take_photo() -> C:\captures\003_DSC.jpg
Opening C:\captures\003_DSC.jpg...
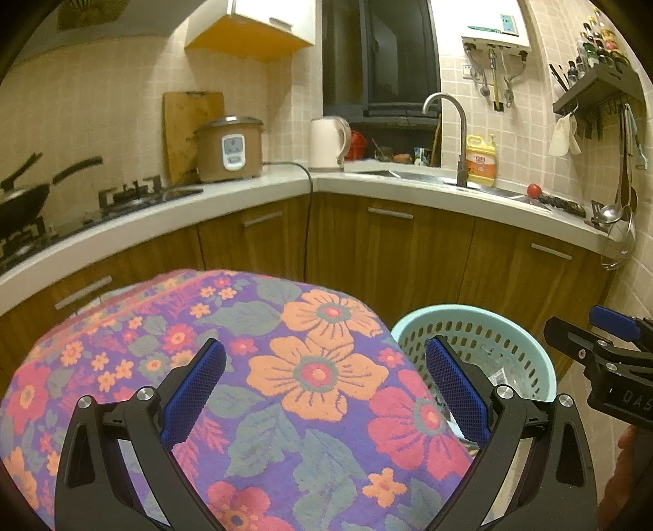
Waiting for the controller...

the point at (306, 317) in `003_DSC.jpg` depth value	29.1 cm.
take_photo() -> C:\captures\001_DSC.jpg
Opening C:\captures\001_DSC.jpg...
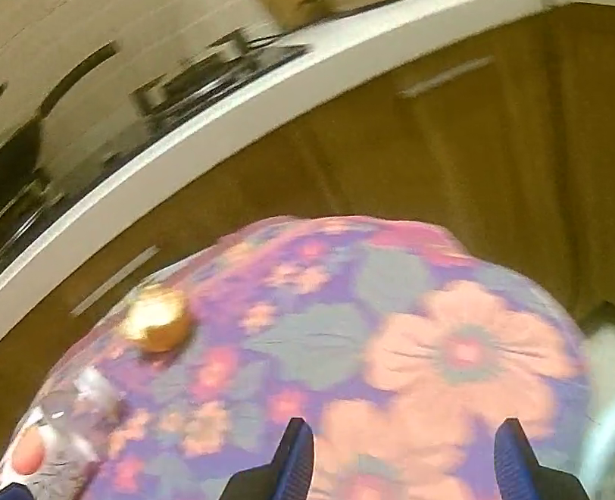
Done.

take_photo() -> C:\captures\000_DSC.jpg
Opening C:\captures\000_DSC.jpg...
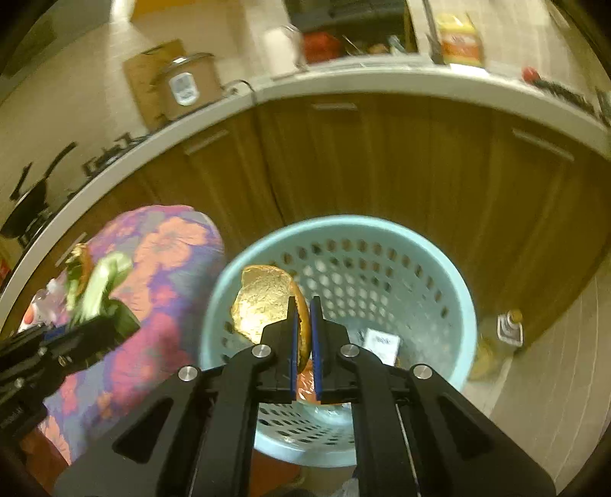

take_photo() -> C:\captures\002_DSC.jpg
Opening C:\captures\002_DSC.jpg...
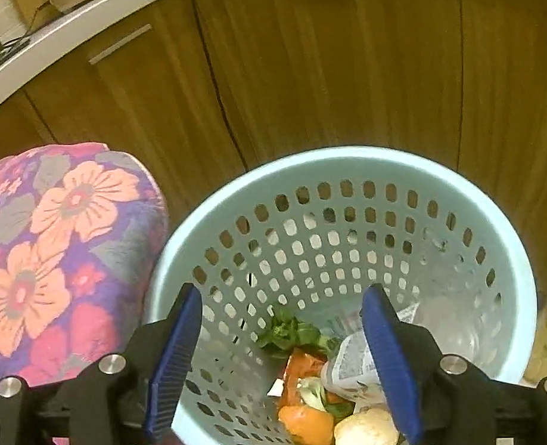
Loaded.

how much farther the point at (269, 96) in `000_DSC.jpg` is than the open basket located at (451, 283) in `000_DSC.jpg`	44.0 cm.
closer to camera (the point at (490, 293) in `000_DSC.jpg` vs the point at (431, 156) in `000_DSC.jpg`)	The point at (431, 156) in `000_DSC.jpg`.
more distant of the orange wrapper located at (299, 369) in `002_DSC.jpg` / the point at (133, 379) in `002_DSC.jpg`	The orange wrapper located at (299, 369) in `002_DSC.jpg`.
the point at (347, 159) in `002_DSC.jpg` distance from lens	31.0 cm.
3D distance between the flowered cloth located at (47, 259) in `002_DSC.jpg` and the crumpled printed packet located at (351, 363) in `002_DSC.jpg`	25.2 cm.
